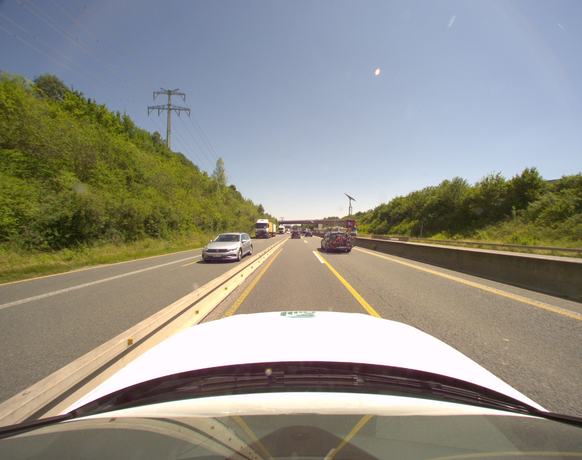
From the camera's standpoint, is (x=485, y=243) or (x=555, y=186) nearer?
(x=485, y=243)

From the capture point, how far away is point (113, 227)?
15.1 meters

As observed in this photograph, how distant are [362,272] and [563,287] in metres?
4.63

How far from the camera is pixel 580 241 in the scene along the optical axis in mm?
21515

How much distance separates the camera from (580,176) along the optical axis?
2833cm

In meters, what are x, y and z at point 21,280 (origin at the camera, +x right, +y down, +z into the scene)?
(-9.12, 1.69, 7.25)

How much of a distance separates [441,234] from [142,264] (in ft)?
152

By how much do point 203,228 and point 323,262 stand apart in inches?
963

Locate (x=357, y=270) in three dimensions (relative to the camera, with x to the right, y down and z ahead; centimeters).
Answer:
(231, 155, 812)

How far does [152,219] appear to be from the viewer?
57.1 ft

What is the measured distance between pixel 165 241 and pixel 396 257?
18.9m

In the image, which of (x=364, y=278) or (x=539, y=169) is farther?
(x=539, y=169)

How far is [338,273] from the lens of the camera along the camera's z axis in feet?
24.7

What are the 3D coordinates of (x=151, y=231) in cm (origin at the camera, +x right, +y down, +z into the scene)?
(-1245, 26, 1884)

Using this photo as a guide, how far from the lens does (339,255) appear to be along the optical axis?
42.2 feet

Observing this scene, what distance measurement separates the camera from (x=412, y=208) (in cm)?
6731

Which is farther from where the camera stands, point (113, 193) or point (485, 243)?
point (485, 243)

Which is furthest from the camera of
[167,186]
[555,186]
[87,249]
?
[555,186]

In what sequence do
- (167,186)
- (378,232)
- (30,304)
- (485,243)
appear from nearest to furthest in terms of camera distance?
(30,304), (167,186), (485,243), (378,232)

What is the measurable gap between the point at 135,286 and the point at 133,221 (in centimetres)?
1448

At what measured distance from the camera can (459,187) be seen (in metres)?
44.3

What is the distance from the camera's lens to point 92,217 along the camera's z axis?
41.5 ft

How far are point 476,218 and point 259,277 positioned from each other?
155ft
